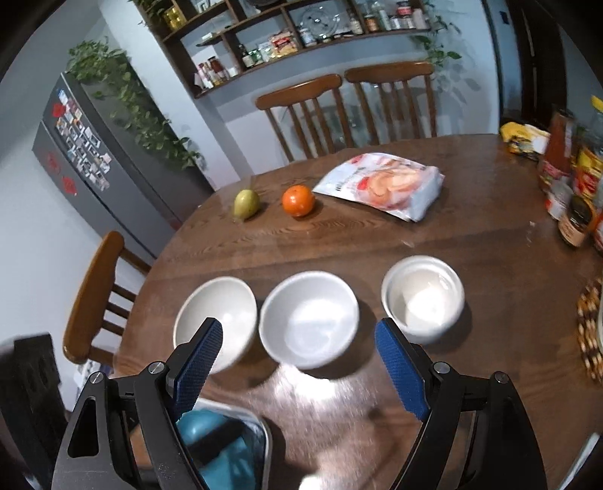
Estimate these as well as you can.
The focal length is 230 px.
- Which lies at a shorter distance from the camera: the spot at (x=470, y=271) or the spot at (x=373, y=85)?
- the spot at (x=470, y=271)
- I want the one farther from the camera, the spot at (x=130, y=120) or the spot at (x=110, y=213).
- the spot at (x=110, y=213)
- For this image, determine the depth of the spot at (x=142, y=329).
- 40.7 centimeters
